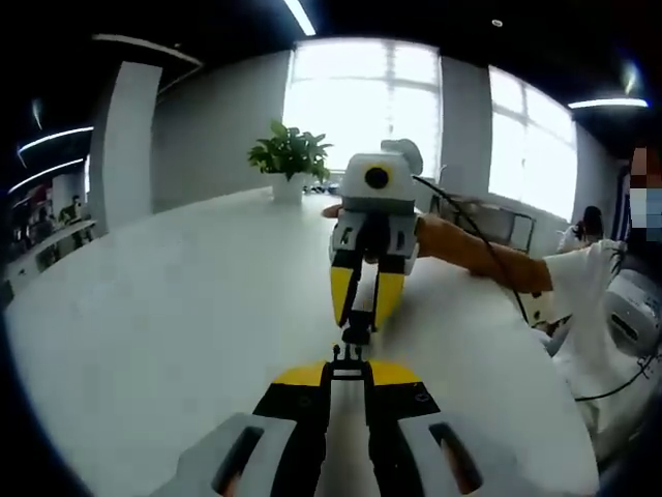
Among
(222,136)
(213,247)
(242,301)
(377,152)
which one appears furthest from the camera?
(222,136)

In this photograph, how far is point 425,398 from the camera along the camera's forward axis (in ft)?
0.220

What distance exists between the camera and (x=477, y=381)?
13.0 centimetres

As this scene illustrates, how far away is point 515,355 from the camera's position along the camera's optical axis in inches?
5.84

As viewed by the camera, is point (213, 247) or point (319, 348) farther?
point (213, 247)

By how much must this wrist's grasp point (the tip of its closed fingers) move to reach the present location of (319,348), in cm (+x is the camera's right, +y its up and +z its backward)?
(-1.6, -2.1, -4.4)

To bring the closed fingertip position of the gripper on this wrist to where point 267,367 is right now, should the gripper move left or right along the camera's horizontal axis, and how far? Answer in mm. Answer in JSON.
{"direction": "left", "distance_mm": 53}

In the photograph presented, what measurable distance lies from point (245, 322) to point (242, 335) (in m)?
0.019

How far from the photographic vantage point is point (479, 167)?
1.883 metres

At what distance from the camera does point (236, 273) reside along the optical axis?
0.903ft

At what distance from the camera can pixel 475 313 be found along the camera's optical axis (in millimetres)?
219

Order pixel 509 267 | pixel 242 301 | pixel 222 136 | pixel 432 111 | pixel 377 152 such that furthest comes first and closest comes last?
pixel 222 136
pixel 432 111
pixel 509 267
pixel 242 301
pixel 377 152

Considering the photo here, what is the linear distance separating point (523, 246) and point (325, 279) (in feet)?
9.251

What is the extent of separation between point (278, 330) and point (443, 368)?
5.71 inches

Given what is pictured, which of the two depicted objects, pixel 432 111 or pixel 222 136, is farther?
pixel 222 136

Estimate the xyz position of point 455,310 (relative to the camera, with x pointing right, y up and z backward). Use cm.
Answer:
(13.2, -5.6, -22.4)

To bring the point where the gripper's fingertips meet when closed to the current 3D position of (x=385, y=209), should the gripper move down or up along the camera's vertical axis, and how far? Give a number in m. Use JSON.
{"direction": "up", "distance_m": 0.104}

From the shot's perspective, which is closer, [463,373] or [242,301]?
[463,373]

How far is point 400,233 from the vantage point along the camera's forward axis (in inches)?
8.04

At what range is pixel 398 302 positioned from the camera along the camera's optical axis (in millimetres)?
237

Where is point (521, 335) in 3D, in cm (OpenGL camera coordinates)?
(20.3, -8.4, -17.2)

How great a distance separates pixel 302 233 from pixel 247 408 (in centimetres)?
38.8

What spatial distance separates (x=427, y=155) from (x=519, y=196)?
1.260 metres

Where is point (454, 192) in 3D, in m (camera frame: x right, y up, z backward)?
(1.222, 0.746, -2.049)

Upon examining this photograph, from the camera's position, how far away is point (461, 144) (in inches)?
72.30

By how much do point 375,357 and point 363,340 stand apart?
29mm

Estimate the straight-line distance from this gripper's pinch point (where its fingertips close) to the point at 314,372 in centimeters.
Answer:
3.5
